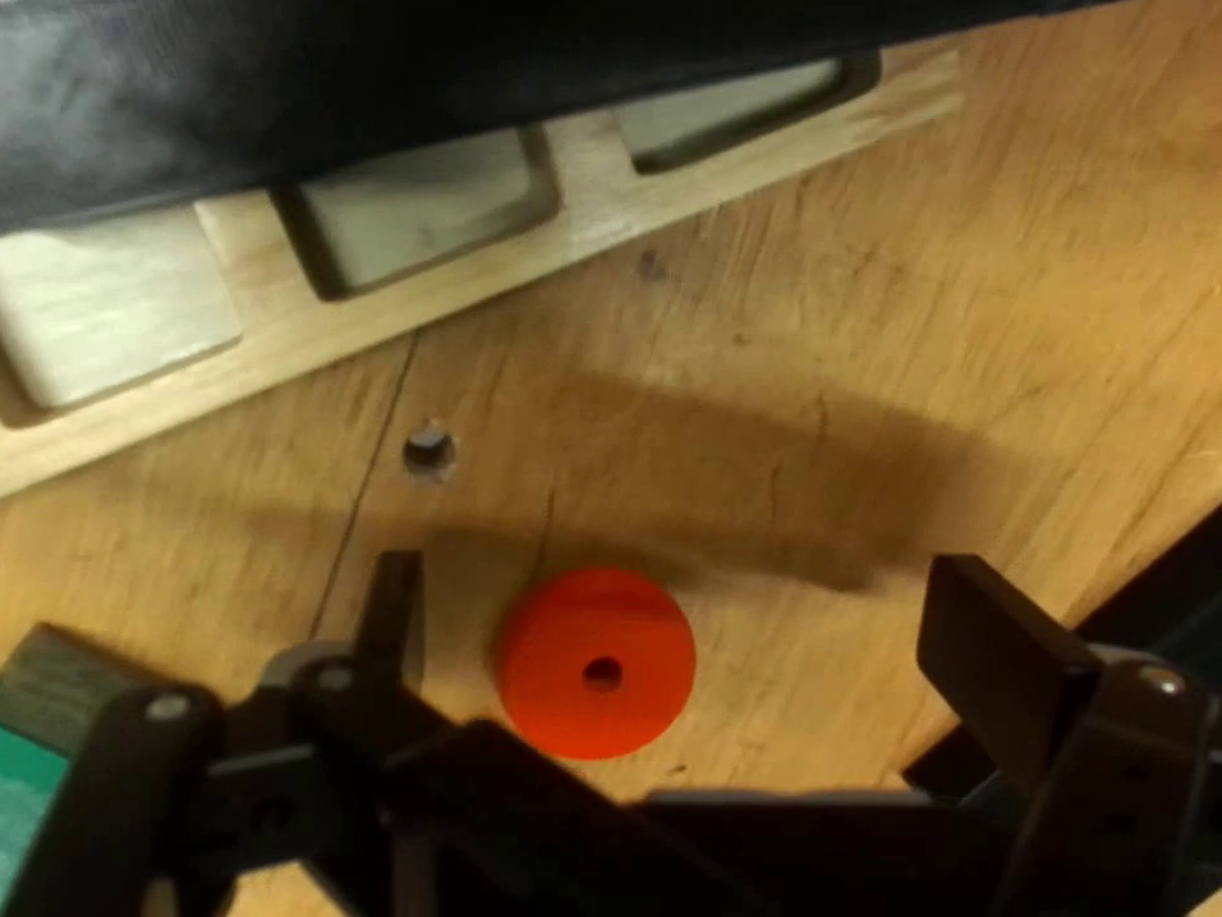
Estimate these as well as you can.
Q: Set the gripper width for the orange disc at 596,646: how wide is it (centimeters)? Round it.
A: 4cm
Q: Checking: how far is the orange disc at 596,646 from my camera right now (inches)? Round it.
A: 7in
